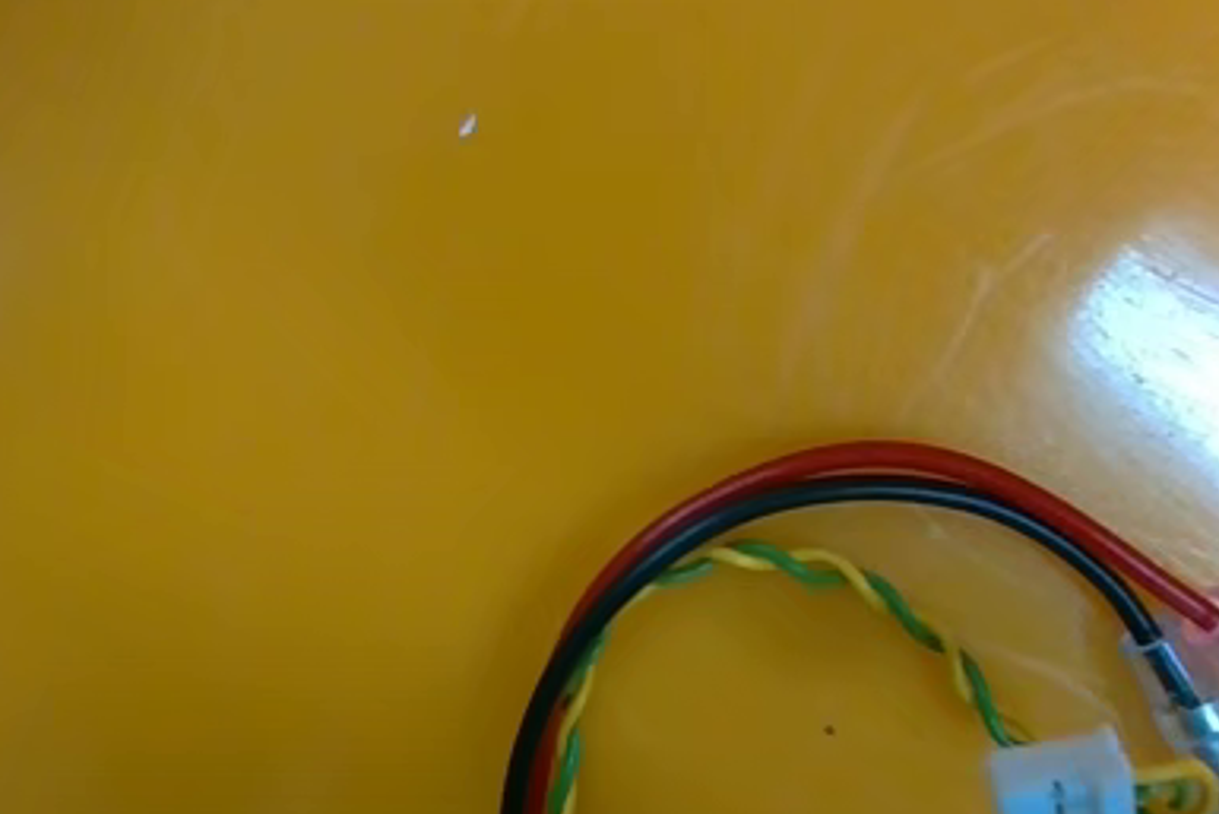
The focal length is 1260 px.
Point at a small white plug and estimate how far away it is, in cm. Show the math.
Position in the image: (1087, 777)
Opposite edges: (997, 793), (1136, 782)
Span in the image = sqrt((1136 - 997)^2 + (793 - 782)^2) = 139 px
Real span: about 1.1 cm
Distance from the camera = focal length * real span / span in the image = 1260 * 1.1 / 139 = 10.0 cm
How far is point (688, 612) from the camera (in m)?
0.095
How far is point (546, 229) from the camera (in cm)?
8.9
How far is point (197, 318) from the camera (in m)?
0.089
